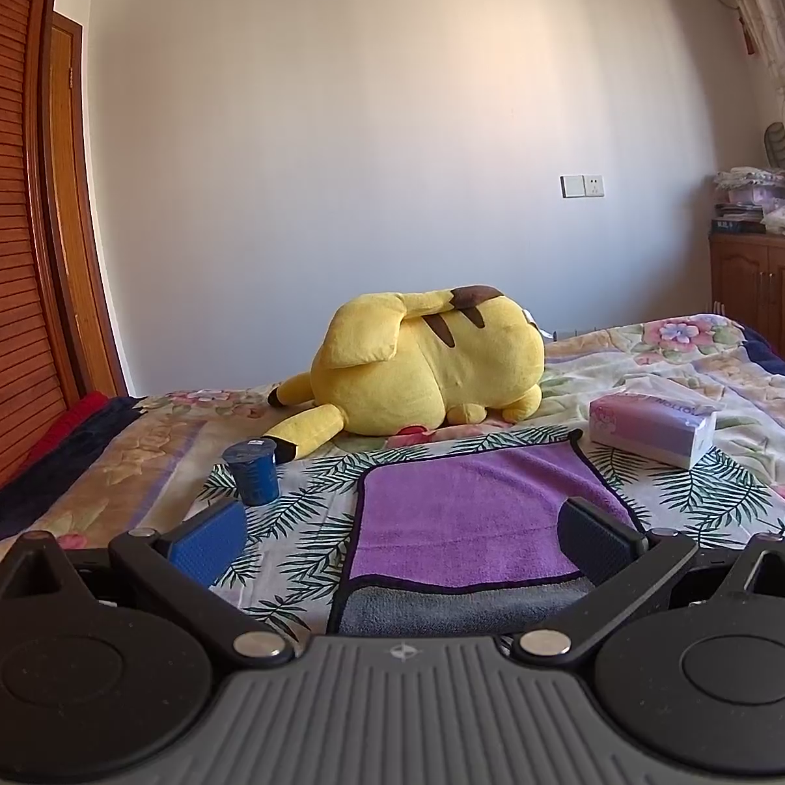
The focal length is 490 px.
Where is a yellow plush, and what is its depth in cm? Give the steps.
Pixel: (434, 362)
Opposite edges: (388, 293), (411, 426)
Size in pixels = √((411 − 388)² + (426 − 293)²) = 135 px
True size ≈ 21.5 cm
Distance from the camera = focal length × true size / size in pixels = 490 × 21.5 / 135 = 78.0 cm
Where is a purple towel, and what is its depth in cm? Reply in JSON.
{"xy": [470, 512], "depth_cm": 49.4}
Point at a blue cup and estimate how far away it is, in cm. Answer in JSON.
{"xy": [253, 474], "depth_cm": 54.6}
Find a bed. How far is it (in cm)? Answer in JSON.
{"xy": [748, 394], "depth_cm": 69.8}
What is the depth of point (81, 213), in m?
1.502
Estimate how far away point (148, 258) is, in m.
1.683
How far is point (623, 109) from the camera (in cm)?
152.9
